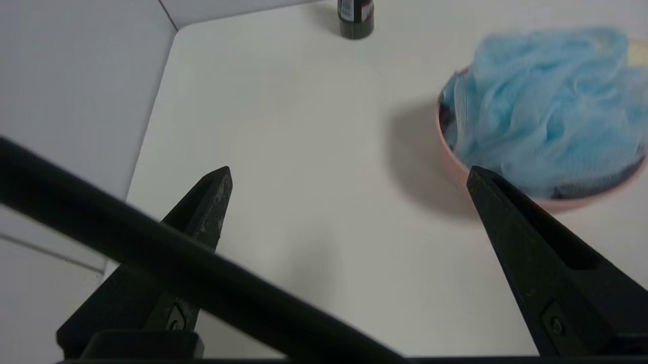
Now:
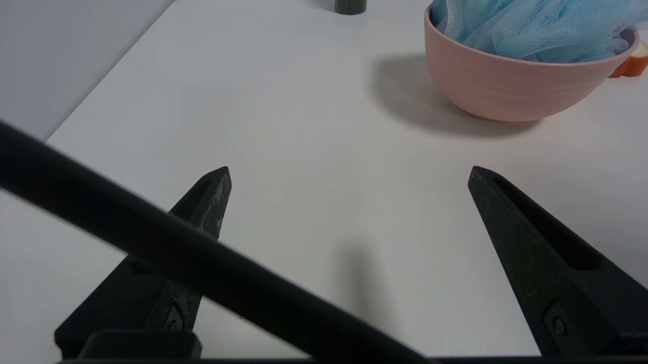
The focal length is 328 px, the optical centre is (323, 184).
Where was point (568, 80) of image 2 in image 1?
[572, 205]
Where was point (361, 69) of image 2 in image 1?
[374, 128]
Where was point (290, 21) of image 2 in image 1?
[296, 57]
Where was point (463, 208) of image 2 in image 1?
[473, 311]
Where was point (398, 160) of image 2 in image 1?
[415, 255]
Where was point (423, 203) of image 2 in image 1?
[438, 308]
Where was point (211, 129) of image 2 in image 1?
[245, 225]
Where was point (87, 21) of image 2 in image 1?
[109, 117]
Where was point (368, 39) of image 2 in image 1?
[378, 79]
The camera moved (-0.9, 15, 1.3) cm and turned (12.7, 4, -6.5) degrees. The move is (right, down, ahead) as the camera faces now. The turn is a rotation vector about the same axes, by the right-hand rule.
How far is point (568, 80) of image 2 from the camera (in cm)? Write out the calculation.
Match in image 1: (572, 205)
Lens distortion: small
With the camera's turn undone = (572, 205) rotated by (-12.7, -4, 6.5) degrees = (540, 305)
Shift in y = 305 - 80 = 225 px
Pixels from centre = 305 - 184 = 121 px
Depth = (focal length × move down - pixels from centre × move ahead) / shift = (328 × 15 - 121 × 1.3) / 225 = (4920 - 157.3) / 225 = 4762.7 / 225 = 21.2 cm
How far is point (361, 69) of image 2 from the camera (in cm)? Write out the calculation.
Match in image 1: (374, 128)
Lens distortion: small
With the camera's turn undone = (374, 128) rotated by (-12.7, -4, 6.5) degrees = (352, 206)
Shift in y = 206 - 69 = 137 px
Pixels from centre = 206 - 184 = 22 px
Depth = (focal length × move down - pixels from centre × move ahead) / shift = (328 × 15 - 22 × 1.3) / 137 = (4920 - 28.6) / 137 = 4891.4 / 137 = 35.7 cm
